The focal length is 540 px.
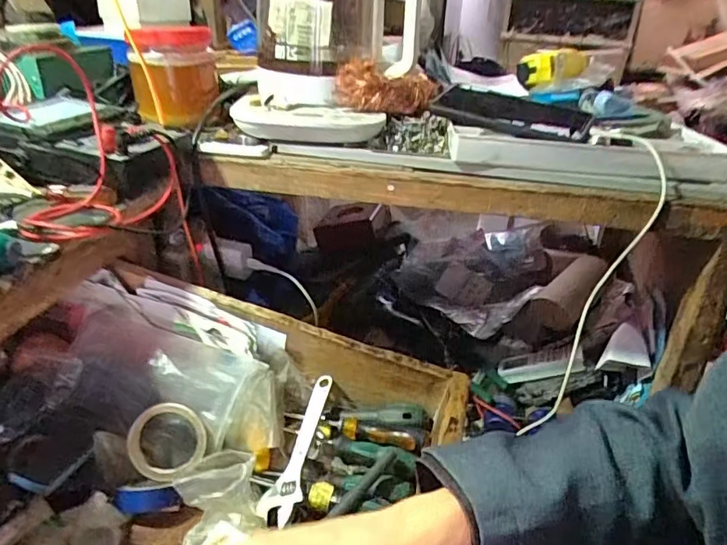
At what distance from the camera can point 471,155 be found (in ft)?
1.731

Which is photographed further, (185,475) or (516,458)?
(185,475)

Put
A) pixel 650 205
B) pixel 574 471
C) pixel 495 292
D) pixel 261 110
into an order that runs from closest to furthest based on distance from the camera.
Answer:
pixel 574 471 < pixel 650 205 < pixel 261 110 < pixel 495 292

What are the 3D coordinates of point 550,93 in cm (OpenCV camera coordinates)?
(22.6, -21.6, 64.6)

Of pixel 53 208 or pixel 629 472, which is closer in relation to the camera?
pixel 629 472

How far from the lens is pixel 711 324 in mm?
526

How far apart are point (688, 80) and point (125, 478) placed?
8.759 feet

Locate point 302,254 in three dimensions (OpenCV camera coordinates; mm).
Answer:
(-112, -32, 992)

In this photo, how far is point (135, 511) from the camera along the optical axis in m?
0.403

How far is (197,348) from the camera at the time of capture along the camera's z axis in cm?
49.3

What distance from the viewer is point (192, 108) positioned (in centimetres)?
63.8

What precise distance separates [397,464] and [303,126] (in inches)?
13.59

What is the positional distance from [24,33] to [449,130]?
1.564ft

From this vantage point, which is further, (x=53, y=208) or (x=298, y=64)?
(x=298, y=64)

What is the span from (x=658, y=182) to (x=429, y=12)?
2.416 metres

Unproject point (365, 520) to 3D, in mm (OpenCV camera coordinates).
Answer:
(1, 131, 284)

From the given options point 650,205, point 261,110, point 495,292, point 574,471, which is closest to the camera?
point 574,471

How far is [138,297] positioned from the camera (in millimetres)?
520

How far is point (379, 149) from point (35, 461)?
1.368 ft

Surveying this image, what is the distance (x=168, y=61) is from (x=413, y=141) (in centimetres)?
27.8

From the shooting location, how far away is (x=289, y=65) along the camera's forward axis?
60.4cm

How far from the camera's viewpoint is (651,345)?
0.691m

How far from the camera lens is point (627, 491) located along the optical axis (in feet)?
1.064
